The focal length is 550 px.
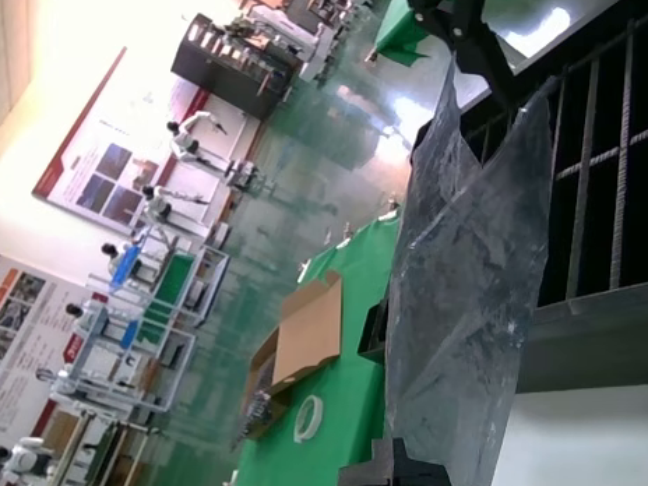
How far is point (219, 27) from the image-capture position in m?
7.85

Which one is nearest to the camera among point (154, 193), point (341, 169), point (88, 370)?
point (341, 169)

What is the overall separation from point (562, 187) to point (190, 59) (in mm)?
8230

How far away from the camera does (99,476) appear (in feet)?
19.05

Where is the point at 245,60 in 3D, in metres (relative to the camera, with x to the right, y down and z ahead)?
(-1.103, -2.575, 7.911)

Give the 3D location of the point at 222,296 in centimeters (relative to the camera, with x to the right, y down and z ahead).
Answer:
(-117.1, 63.2, 651.3)

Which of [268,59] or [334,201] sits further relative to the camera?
[268,59]

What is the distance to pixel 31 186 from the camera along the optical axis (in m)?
7.49

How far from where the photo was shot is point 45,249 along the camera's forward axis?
7405 millimetres

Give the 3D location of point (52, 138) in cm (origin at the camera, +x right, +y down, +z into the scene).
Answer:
(-364.7, -139.9, 768.7)

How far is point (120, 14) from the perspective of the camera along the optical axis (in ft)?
27.01

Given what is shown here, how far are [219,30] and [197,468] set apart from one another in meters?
5.85

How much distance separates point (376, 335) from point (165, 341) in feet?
20.85

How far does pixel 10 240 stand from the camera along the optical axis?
7284 millimetres

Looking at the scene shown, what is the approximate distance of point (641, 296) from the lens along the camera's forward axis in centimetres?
33.4

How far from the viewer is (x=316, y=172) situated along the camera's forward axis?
515.0cm

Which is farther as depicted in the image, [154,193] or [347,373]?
[154,193]

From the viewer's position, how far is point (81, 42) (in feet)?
26.34

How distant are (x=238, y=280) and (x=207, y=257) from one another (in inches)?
50.52

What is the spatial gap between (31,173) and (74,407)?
3179 millimetres

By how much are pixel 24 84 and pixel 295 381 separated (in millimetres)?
7815

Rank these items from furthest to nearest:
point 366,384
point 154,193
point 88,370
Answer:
point 154,193 > point 88,370 > point 366,384

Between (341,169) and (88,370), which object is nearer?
(341,169)
